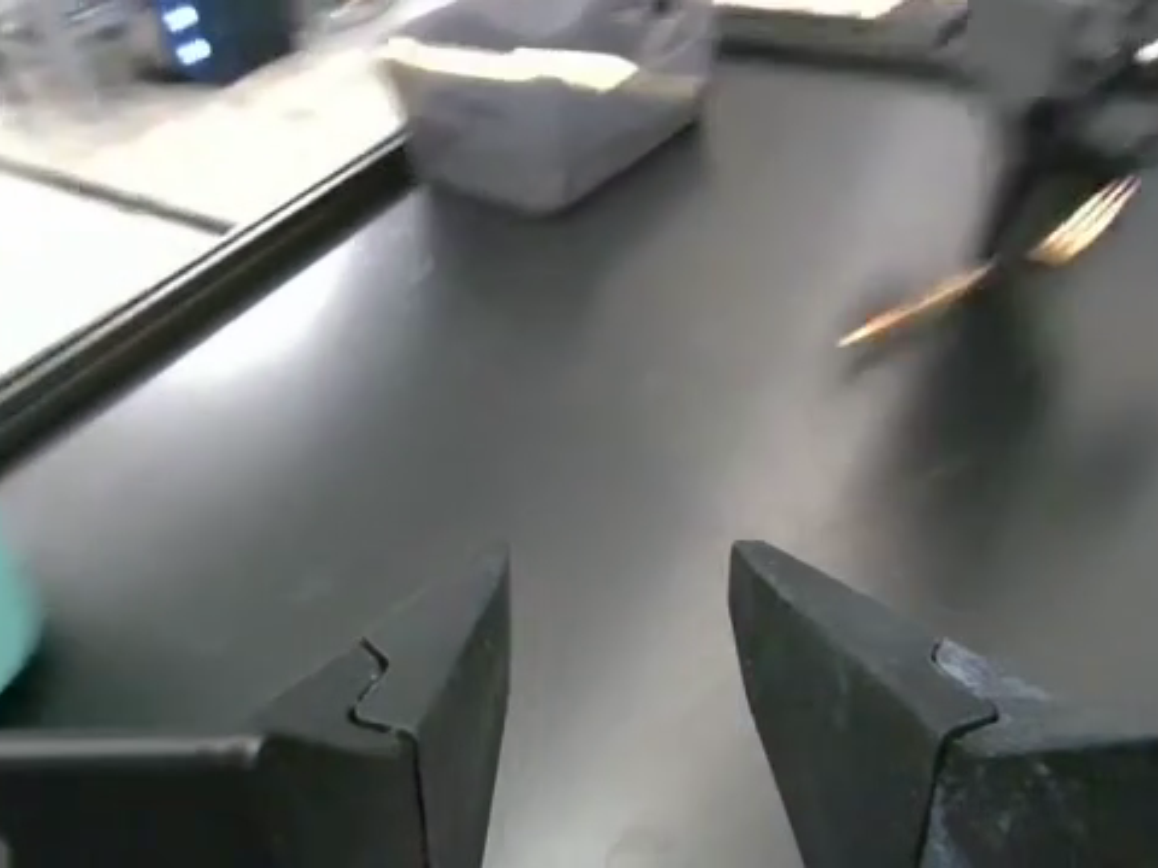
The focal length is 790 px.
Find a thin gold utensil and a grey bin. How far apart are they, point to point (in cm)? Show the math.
Thin gold utensil: at (946, 290), depth ≈ 37.0 cm
Grey bin: at (524, 143), depth ≈ 42.8 cm
Offset across the image ≈ 22.3 cm
Depth offset = 42.8 - 37.0 = 5.8 cm
Total distance = √(offset across the image² + depth offset²) = √(22.3² + 5.8²) = 23.0 cm
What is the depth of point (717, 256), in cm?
41.0
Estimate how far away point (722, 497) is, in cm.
29.5
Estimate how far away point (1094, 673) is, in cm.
23.2
